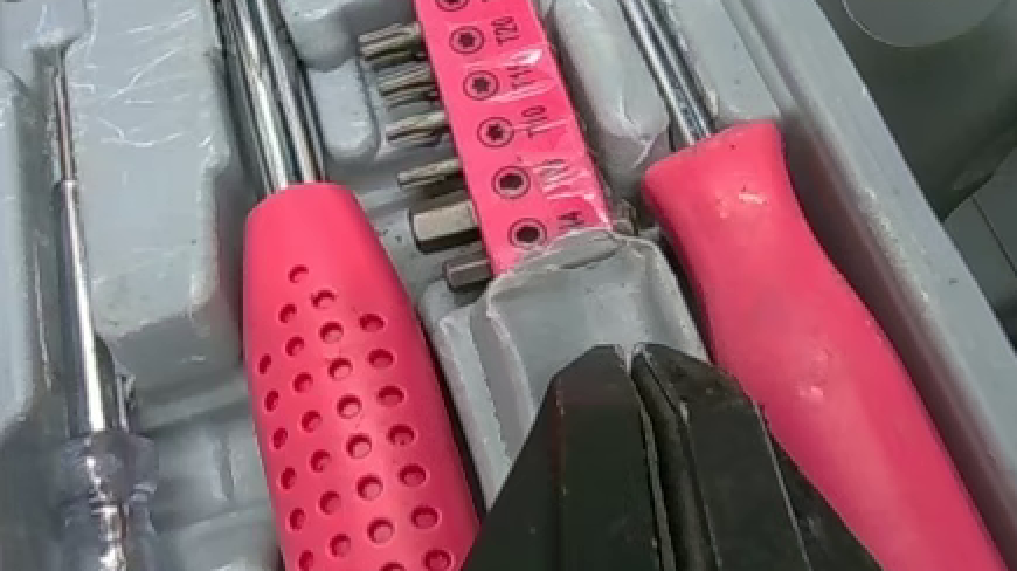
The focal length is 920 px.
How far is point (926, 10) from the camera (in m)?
0.249
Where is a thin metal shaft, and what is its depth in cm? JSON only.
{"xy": [270, 90], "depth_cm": 12.1}
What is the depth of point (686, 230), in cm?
10.7
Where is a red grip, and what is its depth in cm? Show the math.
Position in the image: (372, 506)
Endpoints: (279, 534), (465, 489)
Span in the image = √((465 − 279)² + (534 − 489)²) = 191 px
True span ≈ 2.0 cm
Depth = focal length × true span ÷ span in the image = 920 × 2.0 ÷ 191 = 9.6 cm
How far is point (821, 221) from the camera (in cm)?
10.9
